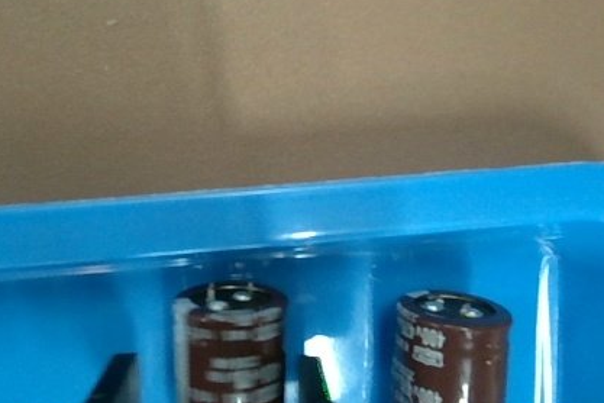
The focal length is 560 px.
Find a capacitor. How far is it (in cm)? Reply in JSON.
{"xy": [233, 400], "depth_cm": 14.0}
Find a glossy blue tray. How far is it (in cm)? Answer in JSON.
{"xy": [593, 218], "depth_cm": 13.4}
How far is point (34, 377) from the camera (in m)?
0.16
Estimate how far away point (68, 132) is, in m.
0.16
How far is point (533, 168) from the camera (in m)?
0.13
